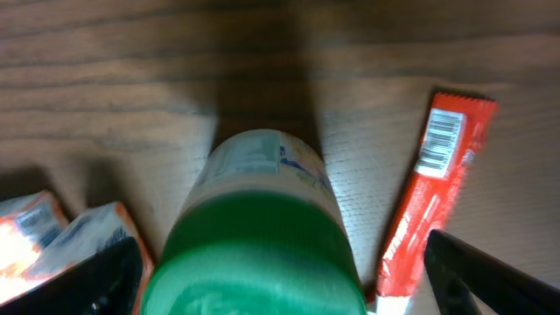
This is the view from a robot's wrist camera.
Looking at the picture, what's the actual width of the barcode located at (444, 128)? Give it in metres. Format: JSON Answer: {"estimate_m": 0.016}
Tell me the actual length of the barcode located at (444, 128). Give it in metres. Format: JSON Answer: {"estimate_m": 0.033}
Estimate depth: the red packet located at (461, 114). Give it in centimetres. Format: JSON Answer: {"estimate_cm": 13.5}
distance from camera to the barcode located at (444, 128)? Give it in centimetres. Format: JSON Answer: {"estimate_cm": 13.6}
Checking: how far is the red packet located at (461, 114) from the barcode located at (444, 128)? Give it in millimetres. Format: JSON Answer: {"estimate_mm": 10}
